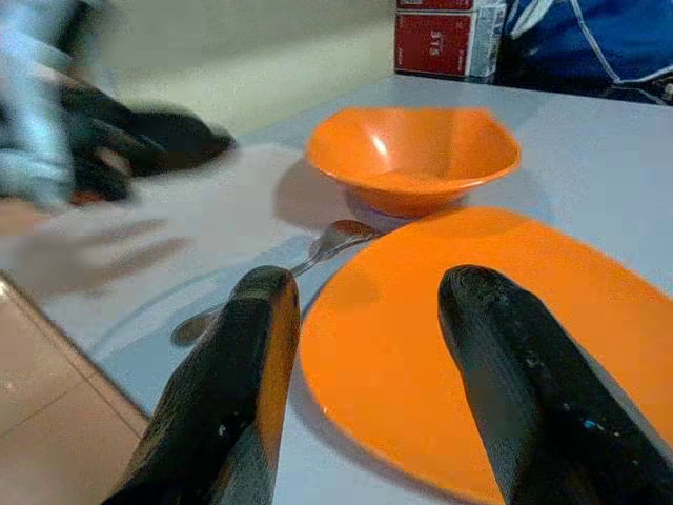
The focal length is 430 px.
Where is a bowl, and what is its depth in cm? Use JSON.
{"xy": [413, 157], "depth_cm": 42.2}
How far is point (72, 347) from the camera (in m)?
0.263
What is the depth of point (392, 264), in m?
0.296
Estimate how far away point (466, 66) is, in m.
0.763
